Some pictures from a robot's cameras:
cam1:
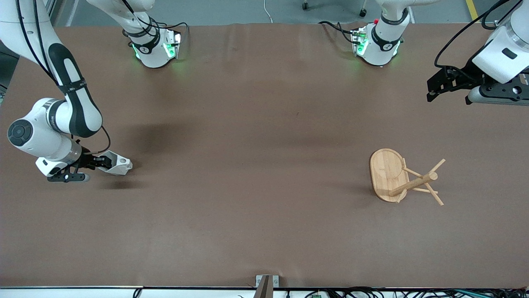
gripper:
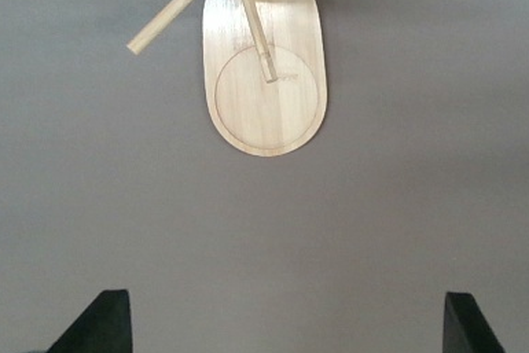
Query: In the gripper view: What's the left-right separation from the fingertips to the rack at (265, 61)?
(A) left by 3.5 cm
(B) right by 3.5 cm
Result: A
